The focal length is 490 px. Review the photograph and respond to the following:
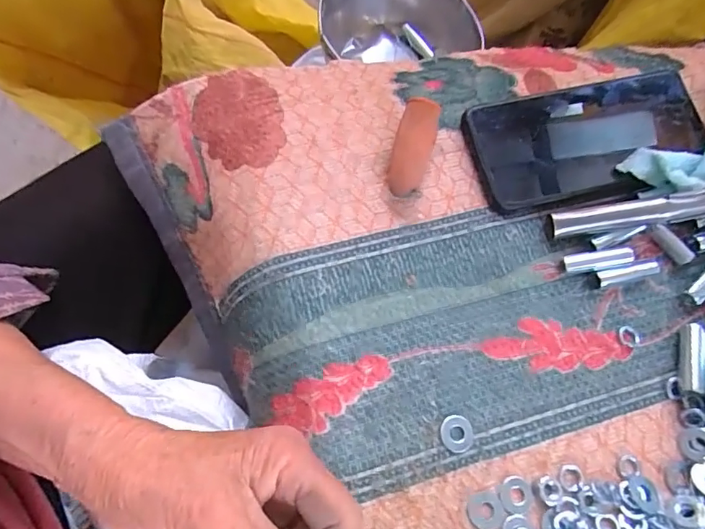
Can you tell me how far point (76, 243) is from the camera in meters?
0.379

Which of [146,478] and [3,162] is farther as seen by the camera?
[3,162]

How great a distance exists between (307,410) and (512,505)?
11.9cm

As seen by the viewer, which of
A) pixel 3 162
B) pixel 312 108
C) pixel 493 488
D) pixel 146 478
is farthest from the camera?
pixel 3 162

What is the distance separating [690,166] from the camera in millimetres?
307

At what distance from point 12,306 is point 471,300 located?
0.847 ft

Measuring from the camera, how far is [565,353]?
289 millimetres

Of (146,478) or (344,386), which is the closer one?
(146,478)

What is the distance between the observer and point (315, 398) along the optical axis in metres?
0.265

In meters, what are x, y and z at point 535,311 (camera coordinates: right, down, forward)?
(0.111, 0.029, 0.295)

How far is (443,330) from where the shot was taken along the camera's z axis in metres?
0.284

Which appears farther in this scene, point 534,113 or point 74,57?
point 74,57

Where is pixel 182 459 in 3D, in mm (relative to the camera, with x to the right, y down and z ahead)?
(-71, 82, 206)

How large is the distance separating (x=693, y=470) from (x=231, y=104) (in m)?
0.353

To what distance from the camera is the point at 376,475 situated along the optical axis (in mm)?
253

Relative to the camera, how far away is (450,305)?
0.291m

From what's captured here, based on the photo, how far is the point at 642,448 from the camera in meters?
0.276

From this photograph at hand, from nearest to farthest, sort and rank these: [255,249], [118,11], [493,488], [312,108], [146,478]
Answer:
[146,478] < [493,488] < [255,249] < [312,108] < [118,11]

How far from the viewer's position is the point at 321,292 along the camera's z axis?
283mm

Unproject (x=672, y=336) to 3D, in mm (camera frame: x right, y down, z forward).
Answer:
(196, 44, 298)

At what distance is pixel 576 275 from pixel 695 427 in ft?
0.348

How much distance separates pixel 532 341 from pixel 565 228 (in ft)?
0.241

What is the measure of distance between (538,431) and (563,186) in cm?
14.8
